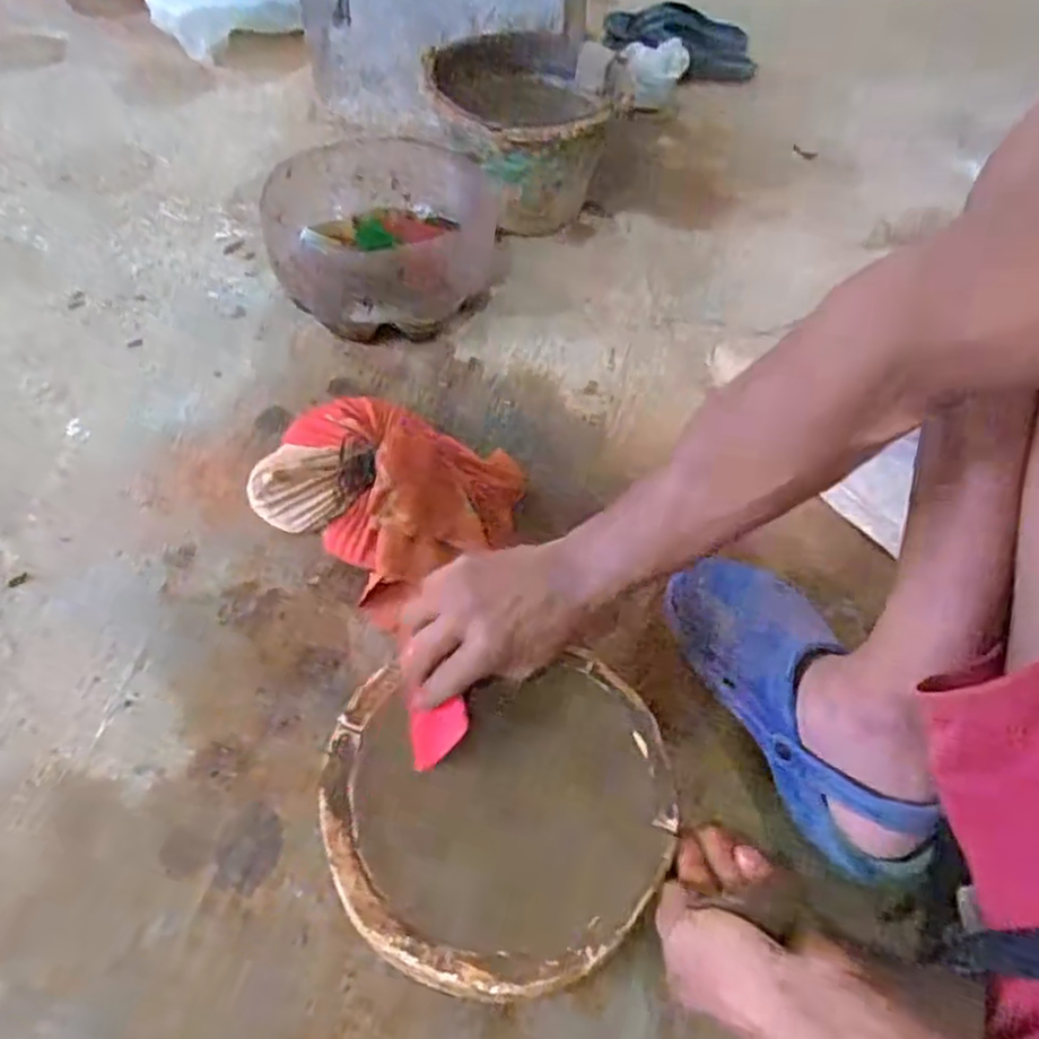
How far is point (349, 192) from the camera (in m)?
0.818
